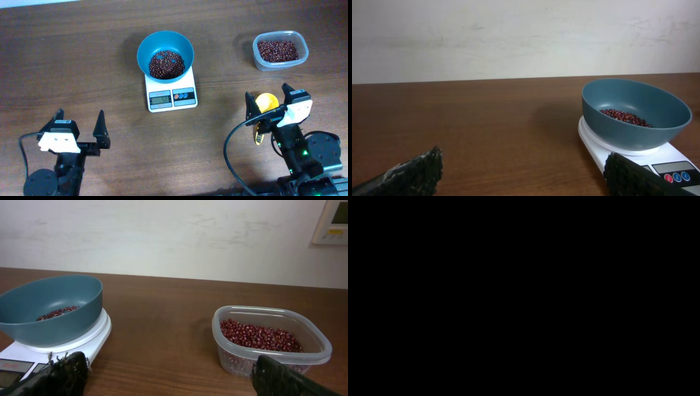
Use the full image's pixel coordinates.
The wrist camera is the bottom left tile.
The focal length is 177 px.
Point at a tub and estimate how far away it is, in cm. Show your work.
Location: (238, 358)
Endpoints: (216, 342), (329, 342)
Size in the image = 329 - 216 = 113 px
Real size: about 15.8 cm
Depth = focal length * real size / size in the image = 177 * 15.8 / 113 = 24.7 cm
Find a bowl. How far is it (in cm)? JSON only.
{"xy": [49, 327], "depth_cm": 24.5}
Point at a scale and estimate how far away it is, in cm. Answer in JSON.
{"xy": [81, 344], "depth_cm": 29.9}
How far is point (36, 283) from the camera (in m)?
0.346
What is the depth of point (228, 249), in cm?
56.2
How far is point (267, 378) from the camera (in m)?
0.083
